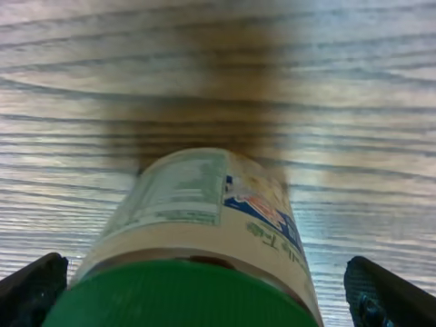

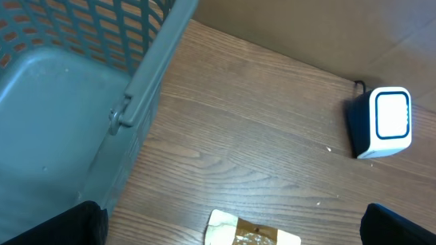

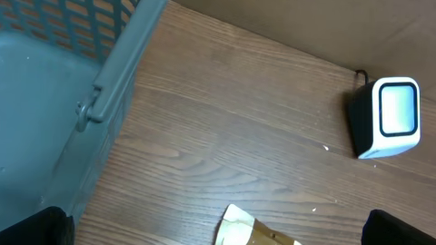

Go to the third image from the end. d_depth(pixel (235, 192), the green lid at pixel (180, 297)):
0.03 m
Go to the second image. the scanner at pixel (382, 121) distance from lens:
0.45 m
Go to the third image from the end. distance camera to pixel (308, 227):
0.13 m
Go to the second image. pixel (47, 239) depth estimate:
0.07 m
